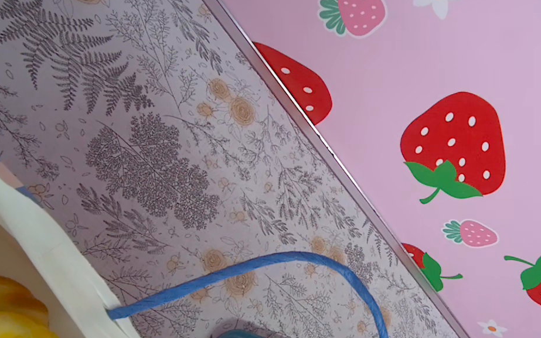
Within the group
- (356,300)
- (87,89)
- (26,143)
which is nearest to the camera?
(26,143)

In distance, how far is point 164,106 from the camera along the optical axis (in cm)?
52.7

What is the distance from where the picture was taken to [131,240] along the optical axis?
0.473 m

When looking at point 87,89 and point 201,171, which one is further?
point 201,171

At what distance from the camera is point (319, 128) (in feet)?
2.179

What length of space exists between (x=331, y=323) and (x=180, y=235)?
0.251 m

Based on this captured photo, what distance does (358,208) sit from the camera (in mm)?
655

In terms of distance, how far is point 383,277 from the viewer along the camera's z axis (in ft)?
2.155

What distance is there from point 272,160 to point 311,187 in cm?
7.5

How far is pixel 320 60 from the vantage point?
0.583 m

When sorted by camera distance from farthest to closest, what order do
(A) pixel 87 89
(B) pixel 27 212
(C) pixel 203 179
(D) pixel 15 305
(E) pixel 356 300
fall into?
(E) pixel 356 300
(C) pixel 203 179
(A) pixel 87 89
(D) pixel 15 305
(B) pixel 27 212

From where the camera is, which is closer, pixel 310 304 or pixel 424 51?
pixel 424 51

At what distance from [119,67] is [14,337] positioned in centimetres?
29.6

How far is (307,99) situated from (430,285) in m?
0.420

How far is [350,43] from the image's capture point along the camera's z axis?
1.755 feet

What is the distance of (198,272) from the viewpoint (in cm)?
49.8

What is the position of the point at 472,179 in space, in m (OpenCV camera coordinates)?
(0.303, 0.015, 0.541)

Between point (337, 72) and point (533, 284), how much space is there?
1.563 feet

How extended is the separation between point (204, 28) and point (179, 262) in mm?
295

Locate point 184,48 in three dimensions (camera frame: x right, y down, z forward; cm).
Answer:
(-10.2, -14.3, 56.0)

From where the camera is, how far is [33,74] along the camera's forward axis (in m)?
0.468

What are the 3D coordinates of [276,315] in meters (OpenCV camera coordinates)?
(0.011, 0.186, 0.537)

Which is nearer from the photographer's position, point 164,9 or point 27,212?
point 27,212
